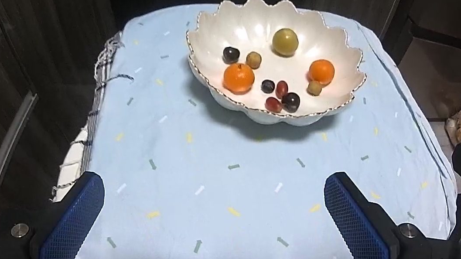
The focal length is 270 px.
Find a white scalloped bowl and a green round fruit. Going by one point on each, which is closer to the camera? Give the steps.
White scalloped bowl: at (257, 28), depth ≈ 48.8 cm
Green round fruit: at (285, 41), depth ≈ 44.2 cm
Comparison: 44.2 < 48.8
Answer: green round fruit
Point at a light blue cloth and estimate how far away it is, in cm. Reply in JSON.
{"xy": [217, 194], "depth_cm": 30.2}
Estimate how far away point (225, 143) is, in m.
0.352
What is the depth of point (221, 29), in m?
0.463
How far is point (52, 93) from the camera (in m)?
0.542
